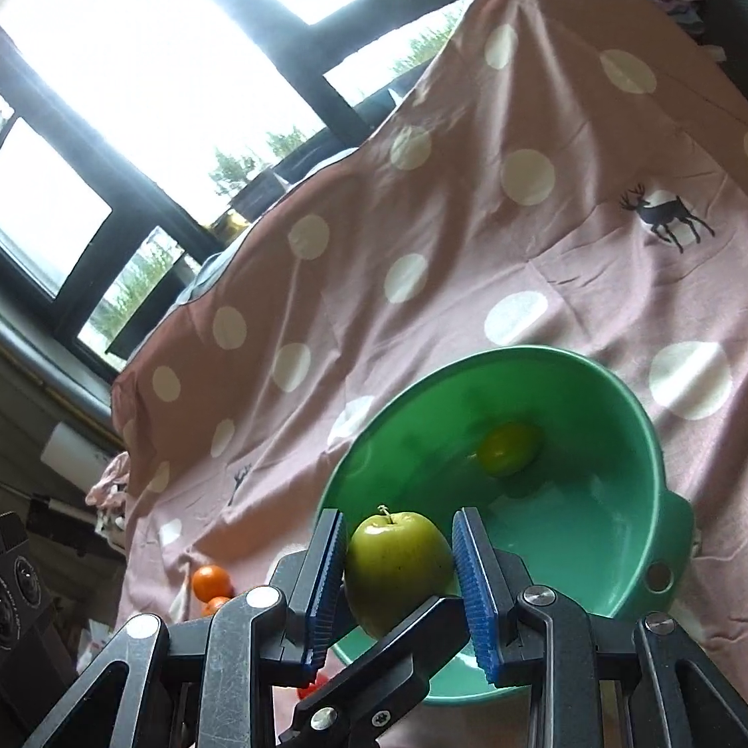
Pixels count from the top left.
width across the green fruit at 507,449: 33 millimetres.
farther item, the green bowl at 595,523 vs the green apple at 400,560: The green bowl.
physical length of the green fruit at 507,449: 48 millimetres.
